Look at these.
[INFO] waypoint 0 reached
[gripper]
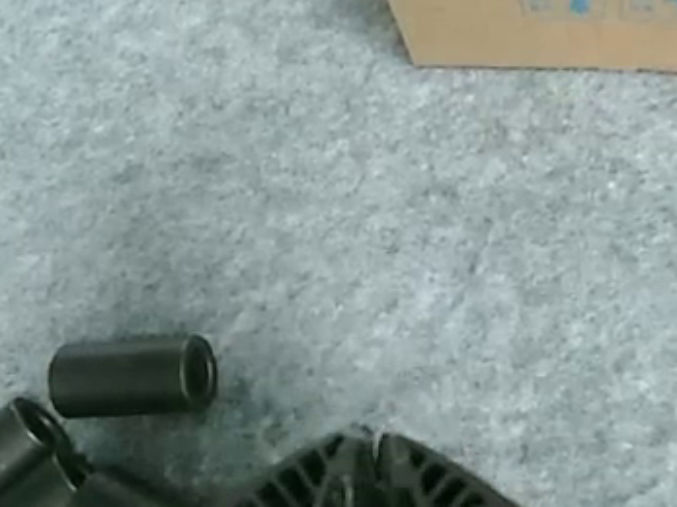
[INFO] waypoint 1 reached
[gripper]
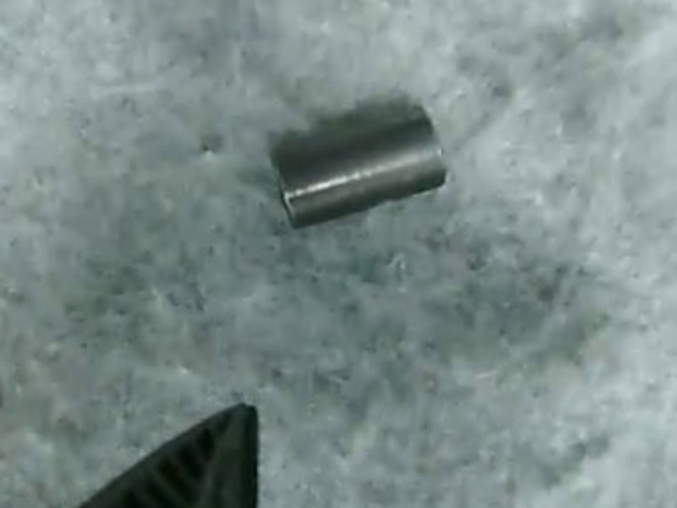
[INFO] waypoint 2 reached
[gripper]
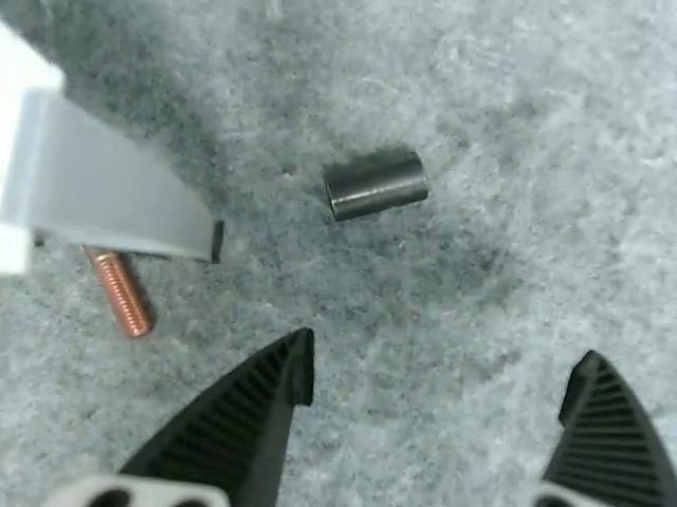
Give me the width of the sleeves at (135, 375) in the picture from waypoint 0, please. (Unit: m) 0.017 m
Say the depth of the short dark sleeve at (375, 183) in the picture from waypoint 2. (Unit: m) 0.162 m
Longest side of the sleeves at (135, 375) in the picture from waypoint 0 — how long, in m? 0.038 m
